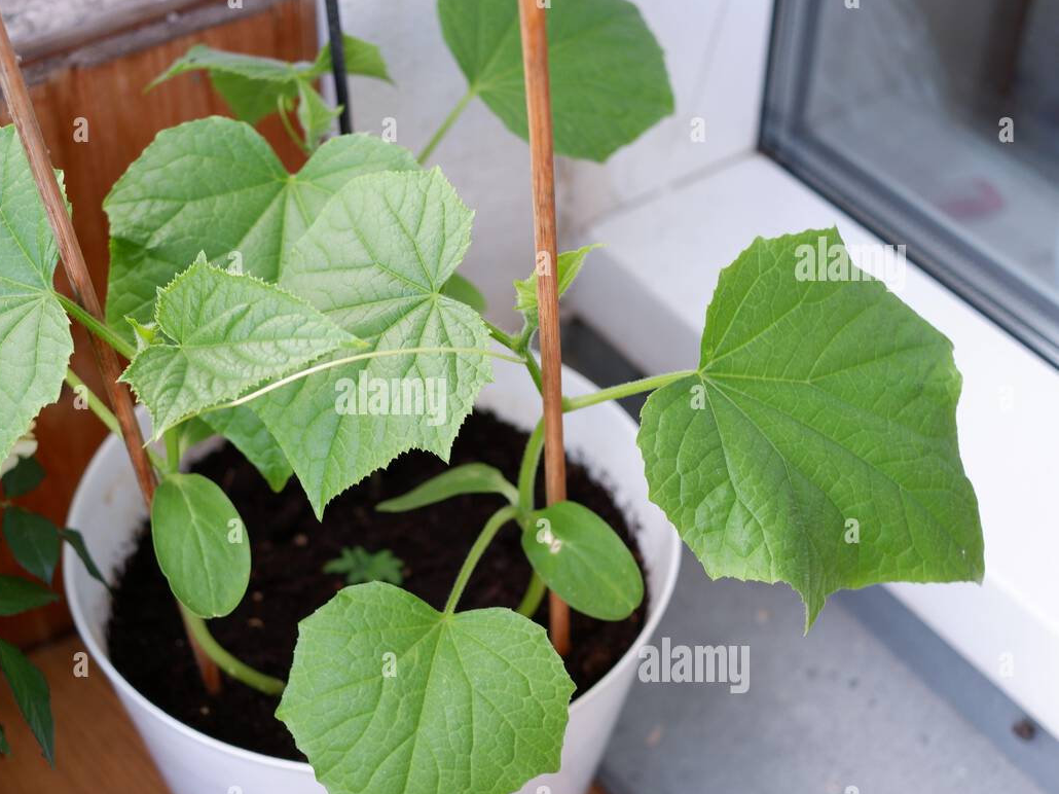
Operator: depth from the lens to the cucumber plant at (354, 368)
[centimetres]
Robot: 78.5
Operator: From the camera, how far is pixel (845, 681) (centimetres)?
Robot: 113.3
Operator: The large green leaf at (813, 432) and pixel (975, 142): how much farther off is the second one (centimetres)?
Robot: 33.7
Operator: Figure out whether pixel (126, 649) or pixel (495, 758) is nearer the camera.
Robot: pixel (495, 758)
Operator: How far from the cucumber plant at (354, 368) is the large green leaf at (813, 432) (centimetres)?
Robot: 16.9
